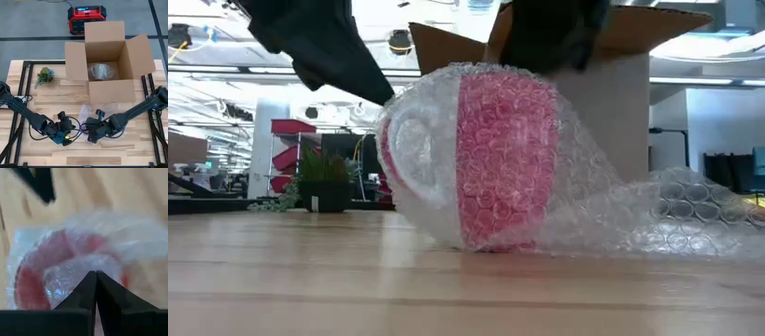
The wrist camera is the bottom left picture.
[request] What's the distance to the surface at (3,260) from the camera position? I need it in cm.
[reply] About 21.3 cm
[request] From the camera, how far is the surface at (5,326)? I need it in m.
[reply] About 0.033 m
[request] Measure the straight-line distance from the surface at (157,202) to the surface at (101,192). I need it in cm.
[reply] About 9.7 cm
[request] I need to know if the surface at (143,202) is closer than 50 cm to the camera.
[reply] Yep
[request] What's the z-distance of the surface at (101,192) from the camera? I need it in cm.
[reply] About 25.7 cm
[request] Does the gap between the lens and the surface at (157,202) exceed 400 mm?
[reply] Nope
